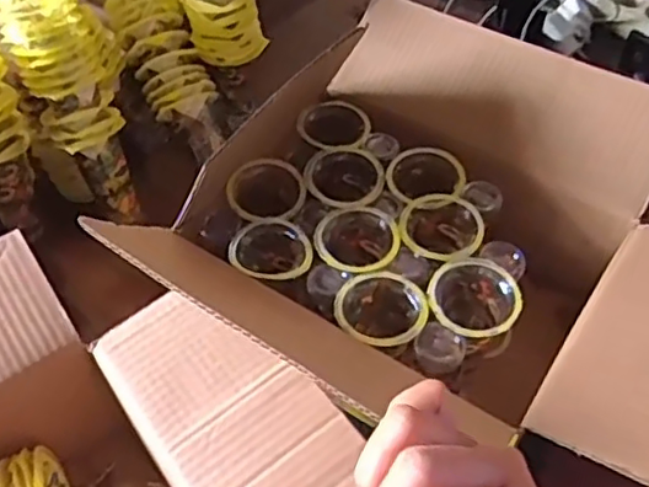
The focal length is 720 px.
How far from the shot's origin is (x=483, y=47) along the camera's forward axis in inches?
27.86

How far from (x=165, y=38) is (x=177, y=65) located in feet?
0.10

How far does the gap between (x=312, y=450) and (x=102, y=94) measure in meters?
0.44

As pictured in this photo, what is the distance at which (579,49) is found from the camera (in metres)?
1.01

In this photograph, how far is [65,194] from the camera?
0.83 m

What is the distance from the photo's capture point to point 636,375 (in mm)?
512

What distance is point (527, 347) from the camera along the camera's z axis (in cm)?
63.5

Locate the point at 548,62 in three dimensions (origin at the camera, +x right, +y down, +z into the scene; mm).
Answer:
(211, -171, 690)

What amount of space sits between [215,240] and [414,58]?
0.904ft

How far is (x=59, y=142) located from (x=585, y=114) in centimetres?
50.9

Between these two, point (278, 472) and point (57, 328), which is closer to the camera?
point (278, 472)

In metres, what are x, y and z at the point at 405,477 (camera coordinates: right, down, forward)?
(0.025, 0.073, 0.226)

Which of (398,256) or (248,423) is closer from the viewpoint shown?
(248,423)

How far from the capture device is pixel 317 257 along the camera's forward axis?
0.62 m

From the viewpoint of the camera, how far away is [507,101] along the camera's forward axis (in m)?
0.70

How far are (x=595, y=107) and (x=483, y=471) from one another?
529 millimetres

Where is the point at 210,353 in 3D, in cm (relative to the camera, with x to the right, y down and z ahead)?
(-8.6, 8.4, 54.7)

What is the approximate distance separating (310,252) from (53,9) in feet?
1.11

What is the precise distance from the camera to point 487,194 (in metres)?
0.67

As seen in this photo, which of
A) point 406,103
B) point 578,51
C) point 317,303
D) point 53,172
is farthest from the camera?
point 578,51

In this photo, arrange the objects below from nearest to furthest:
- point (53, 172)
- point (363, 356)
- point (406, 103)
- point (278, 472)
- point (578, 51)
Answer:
1. point (278, 472)
2. point (363, 356)
3. point (406, 103)
4. point (53, 172)
5. point (578, 51)

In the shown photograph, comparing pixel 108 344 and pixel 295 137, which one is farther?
pixel 295 137

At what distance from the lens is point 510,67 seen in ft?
2.29
